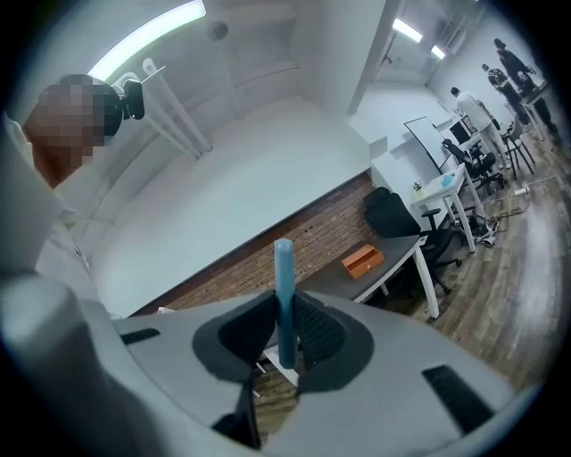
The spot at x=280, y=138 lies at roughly 1493 mm from the camera.
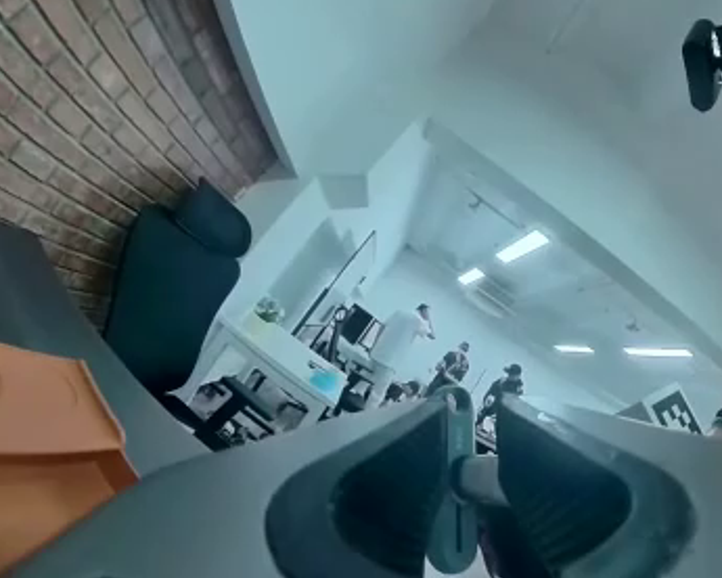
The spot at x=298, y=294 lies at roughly 2358 mm from the camera.
